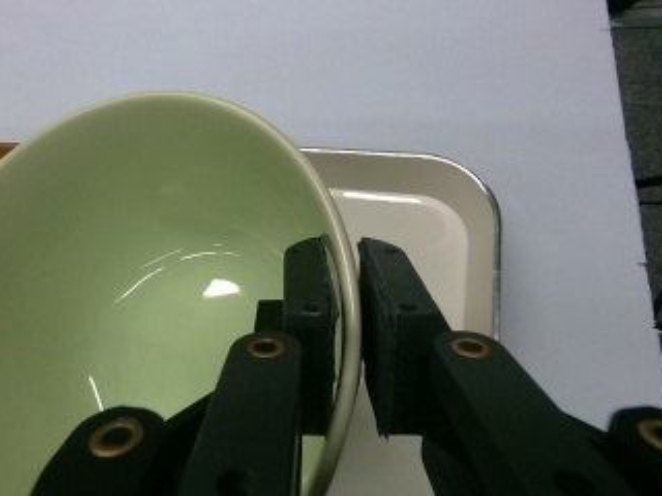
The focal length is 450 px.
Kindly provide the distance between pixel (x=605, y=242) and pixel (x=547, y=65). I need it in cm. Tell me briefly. Straight-line distance, pixel (x=605, y=242) to pixel (x=547, y=65): 9.5 cm.
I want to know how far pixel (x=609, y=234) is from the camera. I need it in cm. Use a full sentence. The camera depth at pixel (x=609, y=234) is 17.6 cm.
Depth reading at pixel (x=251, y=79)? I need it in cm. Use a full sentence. As far as I can tell, pixel (x=251, y=79) is 23.9 cm from the camera.
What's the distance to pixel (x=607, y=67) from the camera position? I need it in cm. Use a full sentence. Pixel (x=607, y=67) sits 21.3 cm from the camera.
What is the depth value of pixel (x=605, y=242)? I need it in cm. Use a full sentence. Looking through the camera, pixel (x=605, y=242) is about 17.5 cm away.
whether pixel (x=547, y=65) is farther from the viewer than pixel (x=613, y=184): yes
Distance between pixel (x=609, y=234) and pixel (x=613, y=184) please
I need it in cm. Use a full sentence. Pixel (x=613, y=184) lies at a distance from pixel (x=609, y=234) of about 2.3 cm.
